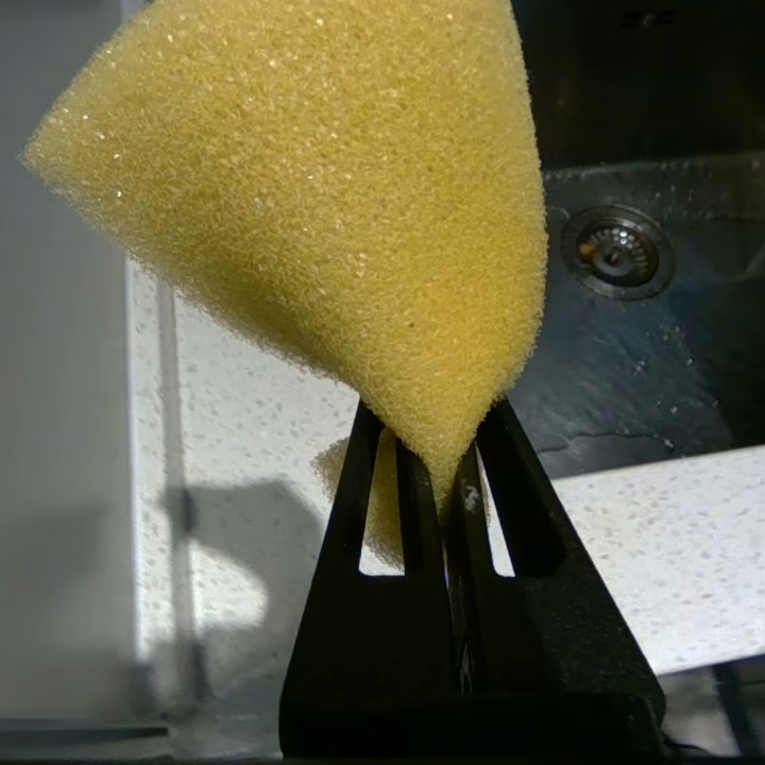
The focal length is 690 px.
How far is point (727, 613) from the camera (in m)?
0.336
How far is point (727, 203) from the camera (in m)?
0.743
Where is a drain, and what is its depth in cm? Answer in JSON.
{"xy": [614, 242], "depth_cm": 71.8}
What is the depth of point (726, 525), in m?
0.355
